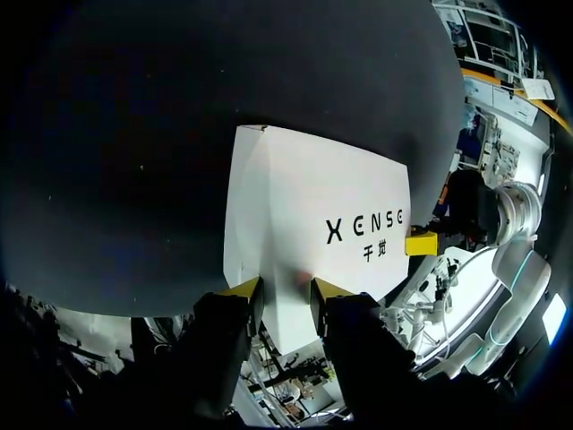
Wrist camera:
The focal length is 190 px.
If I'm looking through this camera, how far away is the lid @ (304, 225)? 10.3 cm
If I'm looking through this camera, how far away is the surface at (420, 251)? 17.4 cm
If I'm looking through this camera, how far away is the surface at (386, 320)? 145.3 cm
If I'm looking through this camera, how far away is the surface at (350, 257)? 12.6 cm
